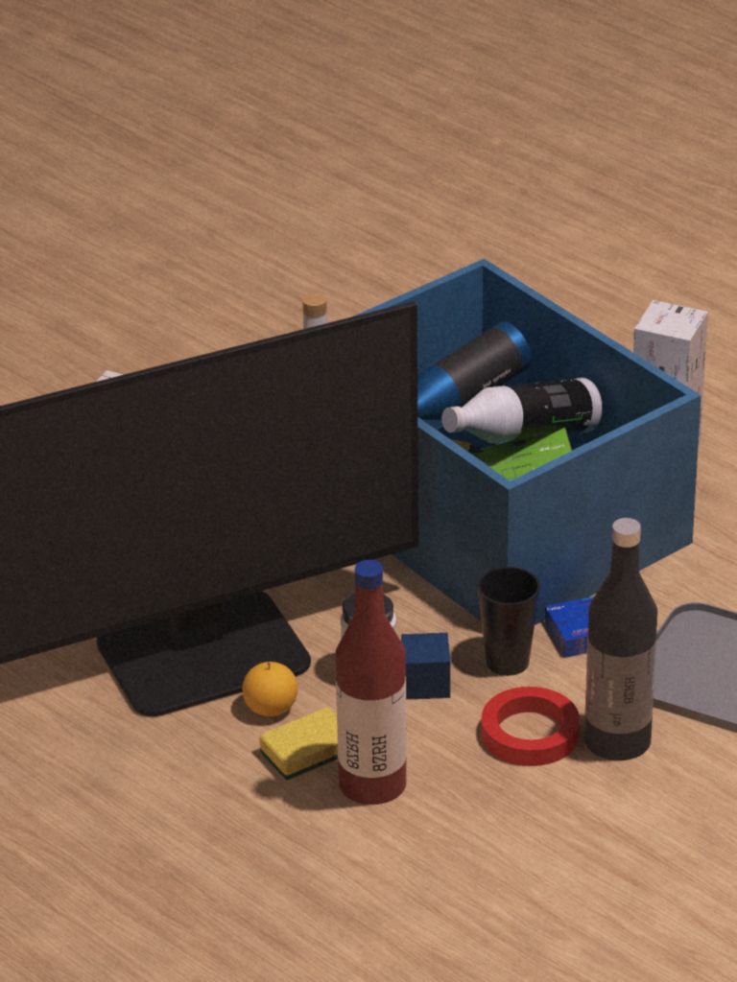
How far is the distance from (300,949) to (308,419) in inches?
24.52

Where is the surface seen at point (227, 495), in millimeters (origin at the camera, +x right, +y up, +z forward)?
(-160, -5, 3571)

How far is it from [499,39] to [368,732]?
1804 mm

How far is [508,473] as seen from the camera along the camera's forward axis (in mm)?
3800

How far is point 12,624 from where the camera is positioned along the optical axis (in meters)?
3.543

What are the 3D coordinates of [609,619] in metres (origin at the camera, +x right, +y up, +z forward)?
(0.263, -0.141, 3.421)

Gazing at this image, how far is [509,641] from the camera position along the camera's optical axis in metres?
3.615

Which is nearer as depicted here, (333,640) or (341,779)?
(341,779)

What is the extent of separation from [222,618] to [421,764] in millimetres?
348

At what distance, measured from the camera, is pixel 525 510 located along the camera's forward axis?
11.856ft

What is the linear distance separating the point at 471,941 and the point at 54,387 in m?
1.170

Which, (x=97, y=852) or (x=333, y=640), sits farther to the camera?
(x=333, y=640)

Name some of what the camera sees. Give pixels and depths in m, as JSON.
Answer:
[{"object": "sponge", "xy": [301, 743], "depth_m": 3.521}]

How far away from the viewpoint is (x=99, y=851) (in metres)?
3.420

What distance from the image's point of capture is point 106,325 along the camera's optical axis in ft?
14.010

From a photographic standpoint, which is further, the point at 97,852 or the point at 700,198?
the point at 700,198

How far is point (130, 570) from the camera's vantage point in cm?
357.1

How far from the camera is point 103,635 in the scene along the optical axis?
3608mm
